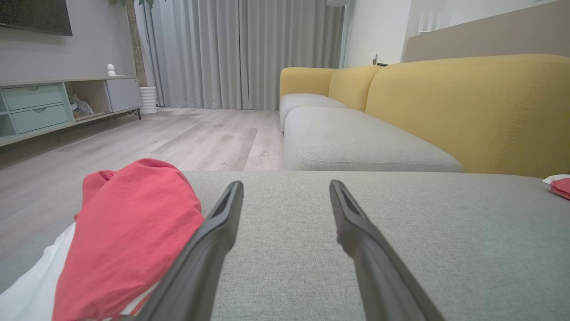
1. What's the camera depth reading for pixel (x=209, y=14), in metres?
3.09 m
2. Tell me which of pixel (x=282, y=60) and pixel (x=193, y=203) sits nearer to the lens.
pixel (x=193, y=203)
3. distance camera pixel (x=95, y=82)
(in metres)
2.01 m
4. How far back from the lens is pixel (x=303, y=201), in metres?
0.34 m
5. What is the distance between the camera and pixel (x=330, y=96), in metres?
2.57 m
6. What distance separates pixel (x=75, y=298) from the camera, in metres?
0.15 m
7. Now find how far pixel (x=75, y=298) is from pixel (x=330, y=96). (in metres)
2.70 m
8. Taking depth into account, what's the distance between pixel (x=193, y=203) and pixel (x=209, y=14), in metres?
3.79 m
